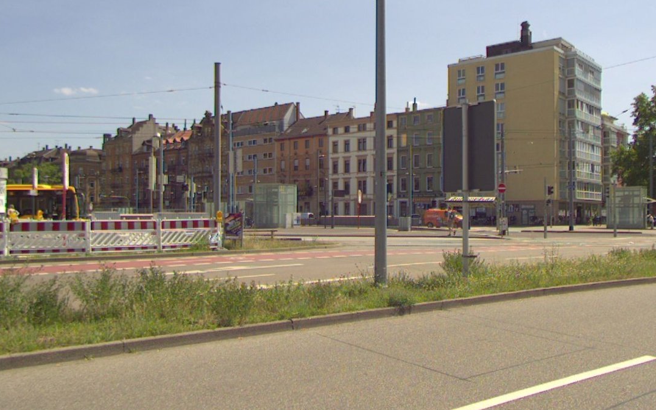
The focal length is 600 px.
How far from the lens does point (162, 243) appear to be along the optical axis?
19.1m

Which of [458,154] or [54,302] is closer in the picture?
[54,302]

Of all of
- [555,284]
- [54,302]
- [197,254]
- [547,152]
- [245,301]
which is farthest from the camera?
[547,152]

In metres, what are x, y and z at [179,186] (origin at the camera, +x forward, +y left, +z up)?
(33.45, 8.30, 1.02)

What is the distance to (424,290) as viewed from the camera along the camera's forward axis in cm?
886

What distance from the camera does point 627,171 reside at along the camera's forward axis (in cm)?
7603

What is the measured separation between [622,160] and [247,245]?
72373 millimetres

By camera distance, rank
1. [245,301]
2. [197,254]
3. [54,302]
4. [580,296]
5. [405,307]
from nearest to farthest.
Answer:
[245,301] < [54,302] < [405,307] < [580,296] < [197,254]

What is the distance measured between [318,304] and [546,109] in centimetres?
7867

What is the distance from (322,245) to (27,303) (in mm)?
14709

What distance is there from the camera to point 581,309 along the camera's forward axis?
842cm

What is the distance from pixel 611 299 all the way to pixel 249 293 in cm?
564

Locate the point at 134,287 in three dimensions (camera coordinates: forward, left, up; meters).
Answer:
(7.99, 2.59, -1.05)

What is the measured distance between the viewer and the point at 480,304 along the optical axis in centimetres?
862

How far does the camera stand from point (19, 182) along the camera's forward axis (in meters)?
36.9

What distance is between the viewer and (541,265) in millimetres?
12403

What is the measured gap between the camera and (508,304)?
866cm

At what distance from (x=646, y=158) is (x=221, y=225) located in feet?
225

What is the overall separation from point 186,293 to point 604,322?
531 centimetres

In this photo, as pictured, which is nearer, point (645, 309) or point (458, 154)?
point (645, 309)

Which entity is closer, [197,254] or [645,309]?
[645,309]

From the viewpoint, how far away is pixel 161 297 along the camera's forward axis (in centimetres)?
773

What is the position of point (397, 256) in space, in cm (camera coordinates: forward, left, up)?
(1734, -201, -144)
